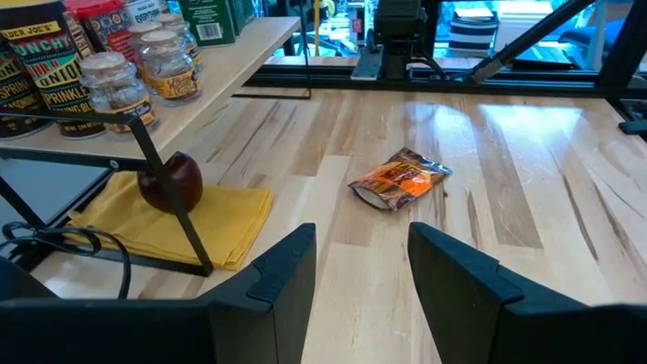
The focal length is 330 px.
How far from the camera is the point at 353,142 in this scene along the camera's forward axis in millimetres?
511

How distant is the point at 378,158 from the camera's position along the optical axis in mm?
476

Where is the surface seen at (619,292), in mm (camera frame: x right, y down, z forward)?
(266, 97, 294)

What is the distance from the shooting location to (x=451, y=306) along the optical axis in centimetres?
7.5

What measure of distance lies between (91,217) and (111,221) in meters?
0.03

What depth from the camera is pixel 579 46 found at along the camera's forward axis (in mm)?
2022

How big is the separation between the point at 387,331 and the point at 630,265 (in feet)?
0.82

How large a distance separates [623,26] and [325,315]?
0.64 meters

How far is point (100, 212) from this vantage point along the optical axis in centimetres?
39.5

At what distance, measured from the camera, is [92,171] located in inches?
18.09

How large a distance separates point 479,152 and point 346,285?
0.29 metres

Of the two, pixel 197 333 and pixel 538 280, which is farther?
pixel 538 280

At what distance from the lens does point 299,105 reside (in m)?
0.62

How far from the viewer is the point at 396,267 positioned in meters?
0.33

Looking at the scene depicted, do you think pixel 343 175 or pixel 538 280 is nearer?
pixel 538 280

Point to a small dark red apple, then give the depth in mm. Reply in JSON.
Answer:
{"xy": [186, 178], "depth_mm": 373}

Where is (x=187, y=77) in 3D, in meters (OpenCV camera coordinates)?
(-0.127, -0.099, 0.299)

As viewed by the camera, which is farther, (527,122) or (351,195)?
(527,122)
